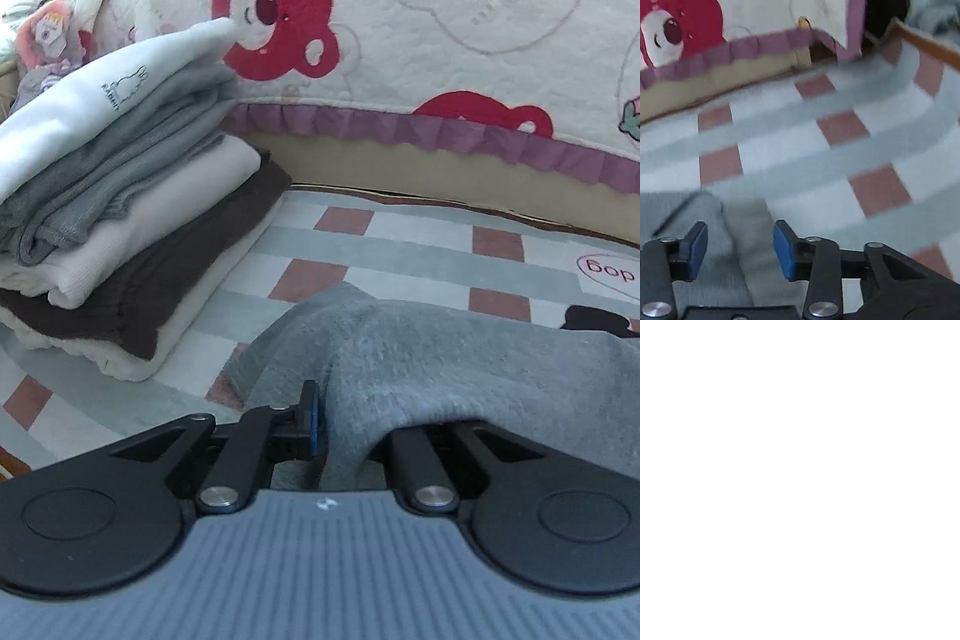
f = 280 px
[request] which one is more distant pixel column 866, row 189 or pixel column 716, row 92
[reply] pixel column 716, row 92
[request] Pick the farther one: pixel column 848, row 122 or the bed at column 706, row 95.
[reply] bed at column 706, row 95
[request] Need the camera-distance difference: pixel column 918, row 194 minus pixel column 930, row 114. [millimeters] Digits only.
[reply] -65
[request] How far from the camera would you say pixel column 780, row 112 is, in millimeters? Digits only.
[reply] 496
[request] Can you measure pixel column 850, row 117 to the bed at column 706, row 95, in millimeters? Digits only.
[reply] 310
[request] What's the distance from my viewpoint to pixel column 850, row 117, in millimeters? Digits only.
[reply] 463
